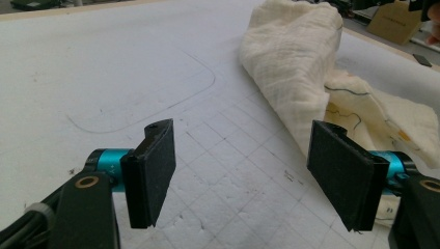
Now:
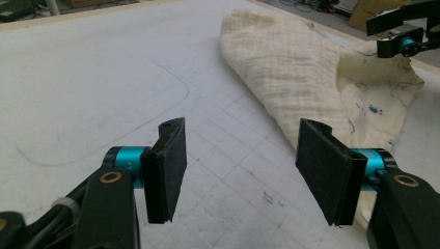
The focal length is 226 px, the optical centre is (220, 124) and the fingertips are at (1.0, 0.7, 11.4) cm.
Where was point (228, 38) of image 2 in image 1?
[251, 33]
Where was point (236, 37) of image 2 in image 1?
[257, 33]
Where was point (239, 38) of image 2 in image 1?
[259, 34]
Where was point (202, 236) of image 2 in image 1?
[230, 202]
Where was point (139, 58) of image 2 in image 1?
[169, 46]
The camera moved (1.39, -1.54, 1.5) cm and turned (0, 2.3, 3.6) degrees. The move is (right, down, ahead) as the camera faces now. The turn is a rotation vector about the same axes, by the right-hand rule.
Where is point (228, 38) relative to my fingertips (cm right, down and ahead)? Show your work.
Match in image 1: (251, 33)
Lens distortion: small
Without the rotation = (251, 33) rotated by (0, -2.3, -3.6) degrees = (236, 32)
Disparity in x = 236 - 228 = 8 px, too small to triangulate
Depth by eye ≈ 27.6 cm
Right of the camera = (x - centre x) × depth / focal length = (228 - 220) × 27.6 / 226 = 1.0 cm
Down from the camera = (y - centre y) × depth / focal length = (38 - 124) × 27.6 / 226 = -10.5 cm
Offset = (right, down, depth) - fingertips = (1.0, -10.5, 27.6) - (1.0, 0.7, 11.4) = (0.0, -11.2, 16.2) cm
Between the fingers? no
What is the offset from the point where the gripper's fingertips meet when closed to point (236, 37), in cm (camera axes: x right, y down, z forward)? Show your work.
Match in image 1: (257, 33)
Lens distortion: small
Without the rotation = (257, 33) rotated by (0, -2.3, -3.6) degrees = (242, 32)
Disparity in x = 242 - 236 = 6 px, too small to triangulate
Depth by eye ≈ 27.2 cm
Right of the camera = (x - centre x) × depth / focal length = (236 - 220) × 27.2 / 226 = 1.9 cm
Down from the camera = (y - centre y) × depth / focal length = (37 - 124) × 27.2 / 226 = -10.5 cm
Offset = (right, down, depth) - fingertips = (1.9, -10.5, 27.2) - (1.0, 0.7, 11.4) = (0.9, -11.2, 15.8) cm
Between the fingers? no
